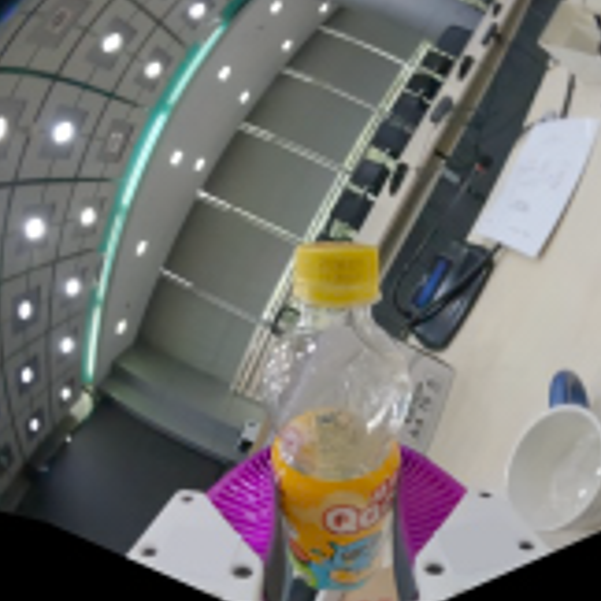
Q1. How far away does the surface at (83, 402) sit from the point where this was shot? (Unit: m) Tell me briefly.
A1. Close to 3.69 meters.

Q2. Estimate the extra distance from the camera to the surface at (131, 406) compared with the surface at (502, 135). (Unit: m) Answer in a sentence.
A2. The gap is 2.08 meters.

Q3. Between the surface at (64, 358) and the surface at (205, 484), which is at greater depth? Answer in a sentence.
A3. The surface at (205, 484) is further away.

